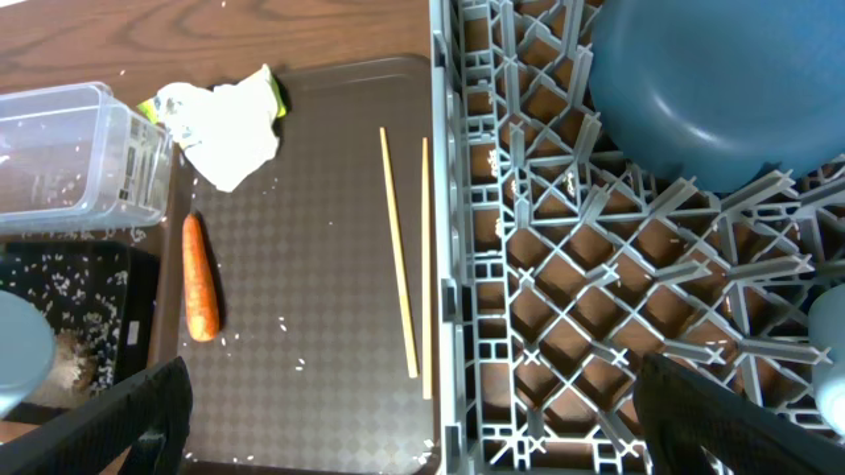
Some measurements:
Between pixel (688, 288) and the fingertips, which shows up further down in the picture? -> In the picture, the fingertips appear further down.
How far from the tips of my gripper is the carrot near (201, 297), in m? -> Estimated at 0.39 m.
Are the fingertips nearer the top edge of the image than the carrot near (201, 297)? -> No.
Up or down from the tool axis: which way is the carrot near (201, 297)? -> It's down.
